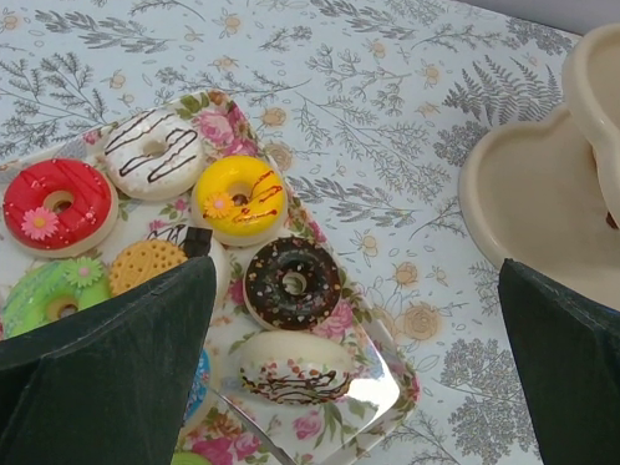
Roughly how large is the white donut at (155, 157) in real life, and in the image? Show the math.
Physical size ≈ 6.7 cm
Opposite edges: (111, 177), (198, 134)
Size in the image = √((198 − 111)² + (177 − 134)²) = 97 px
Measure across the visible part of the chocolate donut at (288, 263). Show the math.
Physical size ≈ 6.5 cm
Opposite edges: (244, 283), (340, 283)
Size in the image = 340 − 244 = 96 px
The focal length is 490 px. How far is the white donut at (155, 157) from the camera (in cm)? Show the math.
Distance = focal length × physical size / size in the image = 490 × 6.7 / 97 = 33.8 cm
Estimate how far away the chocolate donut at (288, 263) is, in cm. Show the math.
Distance = focal length × physical size / size in the image = 490 × 6.5 / 96 = 33.2 cm
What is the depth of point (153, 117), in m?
0.36
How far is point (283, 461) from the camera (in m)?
0.32
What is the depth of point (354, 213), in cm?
40.1
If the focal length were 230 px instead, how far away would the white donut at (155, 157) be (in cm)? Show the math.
Distance = focal length × physical size / size in the image = 230 × 6.7 / 97 = 15.9 cm
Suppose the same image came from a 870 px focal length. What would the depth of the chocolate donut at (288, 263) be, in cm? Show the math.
Distance = focal length × physical size / size in the image = 870 × 6.5 / 96 = 58.9 cm
